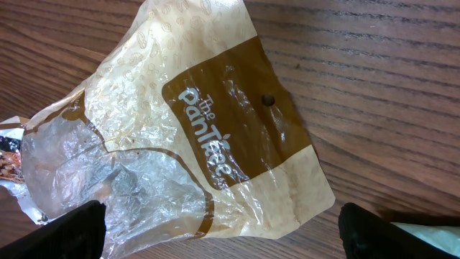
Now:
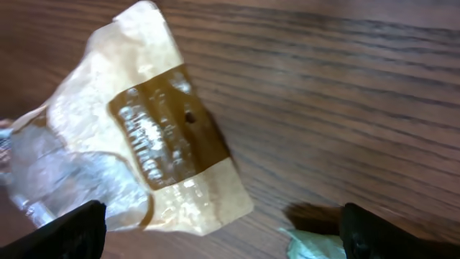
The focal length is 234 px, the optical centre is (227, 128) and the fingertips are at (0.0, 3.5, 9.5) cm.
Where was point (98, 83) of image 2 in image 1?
[154, 60]
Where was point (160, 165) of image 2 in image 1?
[230, 158]
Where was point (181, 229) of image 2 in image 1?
[247, 234]
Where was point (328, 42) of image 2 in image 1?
out of view
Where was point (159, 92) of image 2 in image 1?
[230, 69]
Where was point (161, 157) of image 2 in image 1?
[232, 149]
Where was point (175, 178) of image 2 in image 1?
[247, 173]
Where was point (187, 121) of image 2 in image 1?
[263, 104]
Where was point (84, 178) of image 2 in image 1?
[123, 181]
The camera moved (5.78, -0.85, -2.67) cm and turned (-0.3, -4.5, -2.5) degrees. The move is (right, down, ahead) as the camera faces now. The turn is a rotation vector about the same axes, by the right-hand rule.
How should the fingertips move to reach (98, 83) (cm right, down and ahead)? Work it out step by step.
Match in image 1: (154, 60)
Lens distortion: small
Without the rotation = (154, 60) rotated by (0.3, 4.5, 2.5) degrees = (177, 57)
Parallax in x = 177 - 98 = 79 px
Pixels from centre = 177 - 227 = -50 px
Depth = (focal length * move right - pixels from centre * move ahead) / parallax = (234 * 5.78 - (-50) * (-2.67)) / 79 = (1352.52 - 133.5) / 79 = 1219.02 / 79 = 15.4 cm
Right of the camera = (x - centre x) * depth / focal length = (98 - 227) * 15.4 / 234 = -8.5 cm
Down from the camera = (y - centre y) * depth / focal length = (83 - 128) * 15.4 / 234 = -3.0 cm
From the fingertips = (right, down, depth) - fingertips = (-8.5, -3.0, 15.4) - (0.0, 3.5, 9.5) = (-8.5, -6.5, 5.9) cm
Between the fingers? no
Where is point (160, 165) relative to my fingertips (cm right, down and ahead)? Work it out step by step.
Match in image 1: (230, 158)
Lens distortion: small
Without the rotation = (230, 158) rotated by (0.3, 4.5, 2.5) degrees = (247, 157)
Parallax in x = 247 - 160 = 87 px
Pixels from centre = 247 - 227 = 20 px
Depth = (focal length * move right - pixels from centre * move ahead) / parallax = (234 * 5.78 - 20 * (-2.67)) / 87 = (1352.52 - (-53.4)) / 87 = 1405.92 / 87 = 16.2 cm
Right of the camera = (x - centre x) * depth / focal length = (160 - 227) * 16.2 / 234 = -4.6 cm
Down from the camera = (y - centre y) * depth / focal length = (165 - 128) * 16.2 / 234 = 2.6 cm
From the fingertips = (right, down, depth) - fingertips = (-4.6, 2.6, 16.2) - (0.0, 3.5, 9.5) = (-4.6, -0.9, 6.7) cm
Between the fingers? no
